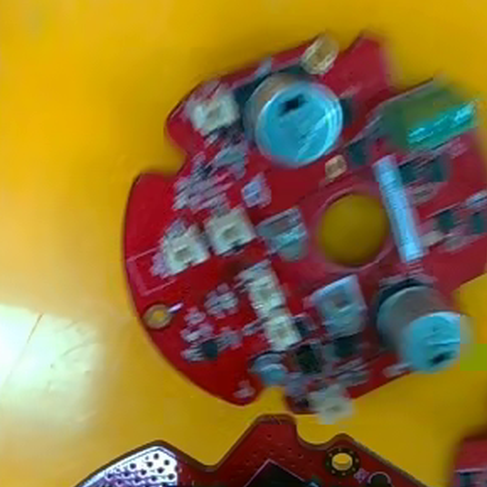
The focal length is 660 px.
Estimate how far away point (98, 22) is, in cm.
14.4
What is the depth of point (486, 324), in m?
0.18
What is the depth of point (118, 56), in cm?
14.7
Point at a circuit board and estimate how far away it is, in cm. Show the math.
Location: (231, 270)
Opposite edges: (306, 44), (306, 410)
Apparent size = 410 − 44 = 366 px
True size ≈ 9.1 cm
Depth = focal length × true size / apparent size = 660 × 9.1 / 366 = 16.4 cm
